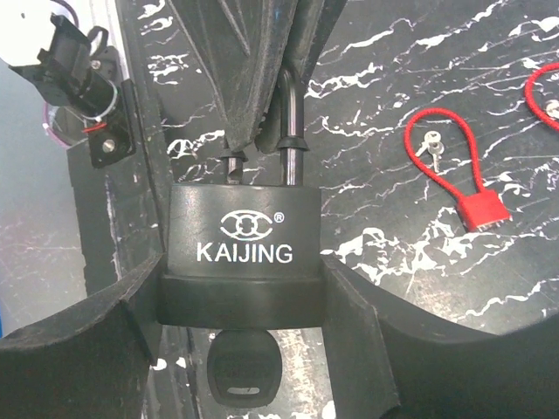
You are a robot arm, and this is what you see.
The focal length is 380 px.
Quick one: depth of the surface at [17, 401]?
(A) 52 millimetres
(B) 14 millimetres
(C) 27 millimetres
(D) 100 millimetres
(A) 52 millimetres
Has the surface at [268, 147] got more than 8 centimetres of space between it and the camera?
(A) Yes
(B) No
(A) Yes
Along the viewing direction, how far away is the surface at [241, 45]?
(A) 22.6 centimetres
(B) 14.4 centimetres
(B) 14.4 centimetres
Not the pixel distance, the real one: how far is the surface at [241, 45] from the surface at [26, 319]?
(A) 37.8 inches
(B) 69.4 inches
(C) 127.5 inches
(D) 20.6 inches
(D) 20.6 inches
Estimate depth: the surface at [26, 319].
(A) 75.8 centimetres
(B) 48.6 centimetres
(B) 48.6 centimetres
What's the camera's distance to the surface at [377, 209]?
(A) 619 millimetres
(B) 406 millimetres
(B) 406 millimetres
